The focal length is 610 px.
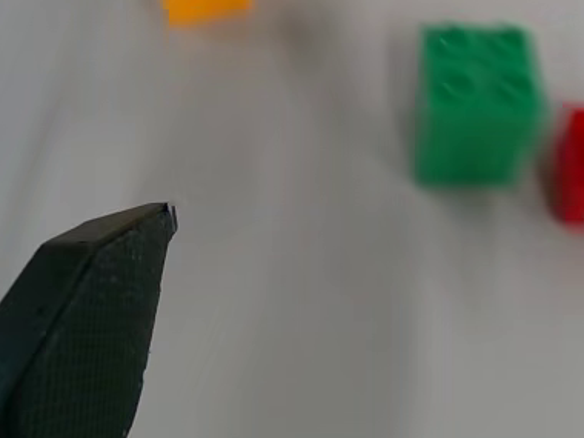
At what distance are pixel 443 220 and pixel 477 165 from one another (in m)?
0.019

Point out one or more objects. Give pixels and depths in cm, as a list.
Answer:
- green block [477,100]: 15.9 cm

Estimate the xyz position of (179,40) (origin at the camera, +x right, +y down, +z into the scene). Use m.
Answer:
(-0.041, -0.065, 0.222)

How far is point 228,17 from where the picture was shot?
0.226m

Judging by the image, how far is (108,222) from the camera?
0.090 metres

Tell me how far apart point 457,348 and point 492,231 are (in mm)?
37

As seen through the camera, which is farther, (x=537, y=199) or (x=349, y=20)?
(x=349, y=20)

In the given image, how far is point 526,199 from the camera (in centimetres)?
17.7

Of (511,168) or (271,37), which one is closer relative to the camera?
(511,168)

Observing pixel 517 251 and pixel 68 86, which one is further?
pixel 68 86

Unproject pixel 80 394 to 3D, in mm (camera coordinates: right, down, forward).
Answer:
(-23, 19, 71)

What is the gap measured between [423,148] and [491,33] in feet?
0.127

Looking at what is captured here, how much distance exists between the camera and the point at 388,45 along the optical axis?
0.694ft

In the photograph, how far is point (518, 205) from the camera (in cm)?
17.7

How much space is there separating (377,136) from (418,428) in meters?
0.090

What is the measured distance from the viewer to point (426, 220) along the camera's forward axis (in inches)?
6.99

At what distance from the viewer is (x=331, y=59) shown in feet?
0.693

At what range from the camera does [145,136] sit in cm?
20.3
